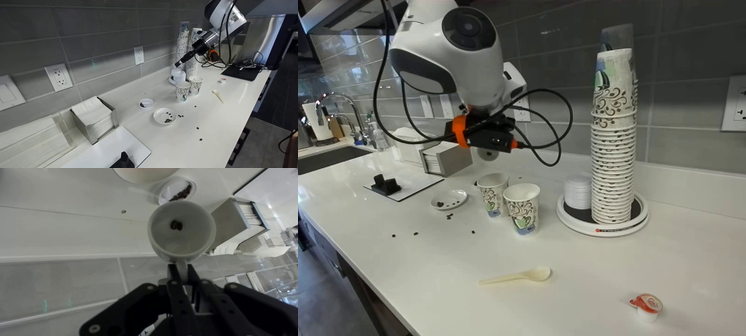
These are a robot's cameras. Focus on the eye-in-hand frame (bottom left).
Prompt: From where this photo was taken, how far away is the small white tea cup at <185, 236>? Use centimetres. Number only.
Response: 20.2

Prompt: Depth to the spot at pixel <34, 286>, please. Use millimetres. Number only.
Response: 332

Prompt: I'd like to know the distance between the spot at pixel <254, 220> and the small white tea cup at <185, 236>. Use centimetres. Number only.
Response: 44.4

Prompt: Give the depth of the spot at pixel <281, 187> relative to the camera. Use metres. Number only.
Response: 0.532

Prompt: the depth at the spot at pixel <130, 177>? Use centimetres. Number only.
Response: 33.0

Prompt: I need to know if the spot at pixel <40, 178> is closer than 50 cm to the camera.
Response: Yes.

